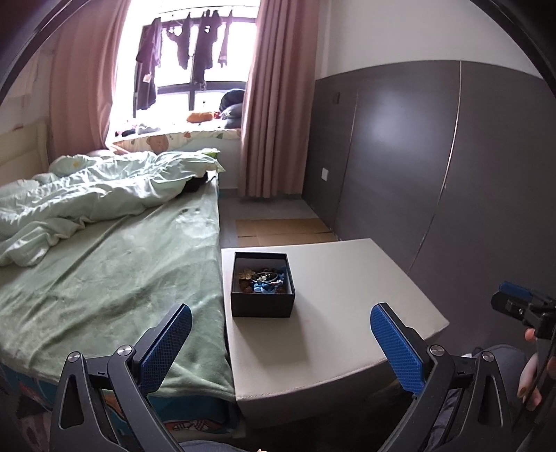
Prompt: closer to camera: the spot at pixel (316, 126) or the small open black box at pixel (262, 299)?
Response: the small open black box at pixel (262, 299)

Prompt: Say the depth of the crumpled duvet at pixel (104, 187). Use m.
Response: around 0.591 metres

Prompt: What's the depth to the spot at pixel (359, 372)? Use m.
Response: around 0.266 metres

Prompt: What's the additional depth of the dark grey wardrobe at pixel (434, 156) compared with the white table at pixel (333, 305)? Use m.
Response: around 0.248 metres

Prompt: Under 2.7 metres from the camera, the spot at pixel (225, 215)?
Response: yes

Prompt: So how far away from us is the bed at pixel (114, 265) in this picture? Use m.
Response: around 0.401 metres

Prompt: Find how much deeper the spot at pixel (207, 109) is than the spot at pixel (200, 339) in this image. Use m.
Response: around 1.866 metres

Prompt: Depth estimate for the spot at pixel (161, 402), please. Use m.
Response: around 0.189 metres

